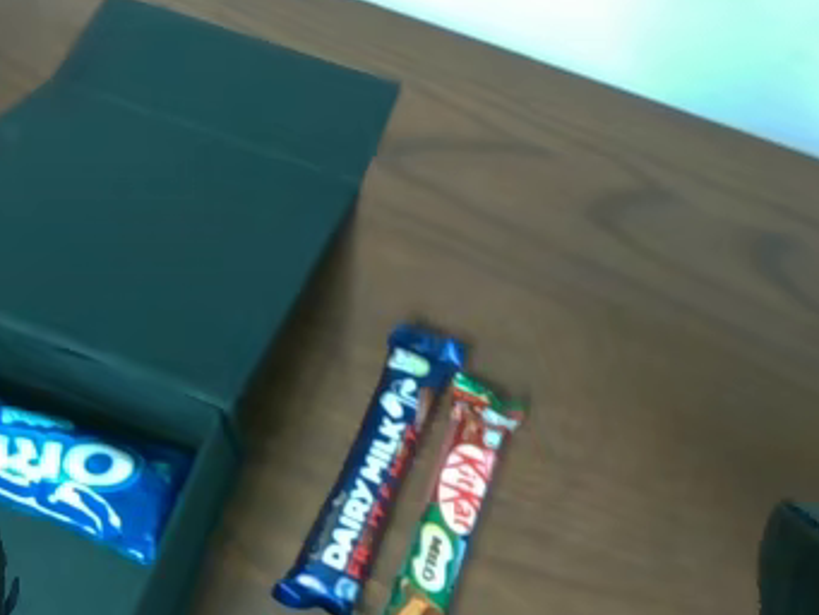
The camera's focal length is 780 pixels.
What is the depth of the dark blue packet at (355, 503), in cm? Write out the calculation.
Real span ≈ 14.1 cm
Opposite edges: (311, 606), (430, 333)
Span in the image = √((430 − 311)² + (606 − 333)²) = 298 px
Depth = focal length × real span ÷ span in the image = 780 × 14.1 ÷ 298 = 36.9 cm
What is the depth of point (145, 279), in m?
0.359
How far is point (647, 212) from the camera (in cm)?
46.2
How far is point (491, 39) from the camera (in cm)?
51.4
